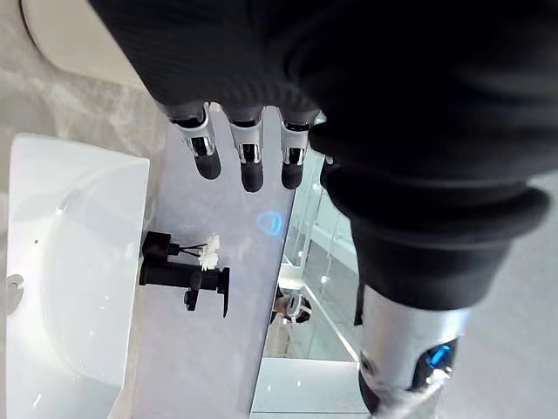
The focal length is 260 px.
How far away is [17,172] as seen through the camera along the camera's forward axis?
148 mm

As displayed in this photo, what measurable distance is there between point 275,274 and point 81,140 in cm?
53.0

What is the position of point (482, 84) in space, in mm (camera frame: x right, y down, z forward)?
(30, -20, 39)

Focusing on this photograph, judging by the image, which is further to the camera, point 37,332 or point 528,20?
point 37,332

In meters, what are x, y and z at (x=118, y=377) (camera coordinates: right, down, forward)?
(-0.298, 0.285, 0.468)

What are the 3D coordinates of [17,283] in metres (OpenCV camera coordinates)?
(-0.356, 0.086, 0.345)

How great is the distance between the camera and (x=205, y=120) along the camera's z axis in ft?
0.38

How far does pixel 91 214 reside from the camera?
0.40m

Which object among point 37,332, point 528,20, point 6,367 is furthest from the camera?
point 37,332

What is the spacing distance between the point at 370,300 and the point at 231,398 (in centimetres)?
79.2

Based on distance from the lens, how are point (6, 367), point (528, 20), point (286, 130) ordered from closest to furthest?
1. point (528, 20)
2. point (286, 130)
3. point (6, 367)

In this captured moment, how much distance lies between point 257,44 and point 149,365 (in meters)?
0.76

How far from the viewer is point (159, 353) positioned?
62.4 cm

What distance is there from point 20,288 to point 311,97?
1.588 ft

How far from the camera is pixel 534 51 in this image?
35 millimetres

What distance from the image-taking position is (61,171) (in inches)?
12.91

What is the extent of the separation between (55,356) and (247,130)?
19.95 inches

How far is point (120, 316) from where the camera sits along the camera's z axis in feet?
1.48

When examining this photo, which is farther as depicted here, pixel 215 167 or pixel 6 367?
pixel 6 367

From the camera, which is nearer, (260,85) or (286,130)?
(260,85)

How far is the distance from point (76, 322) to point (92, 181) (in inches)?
9.01

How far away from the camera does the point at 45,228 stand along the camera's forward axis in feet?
1.21

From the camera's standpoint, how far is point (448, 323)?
73mm
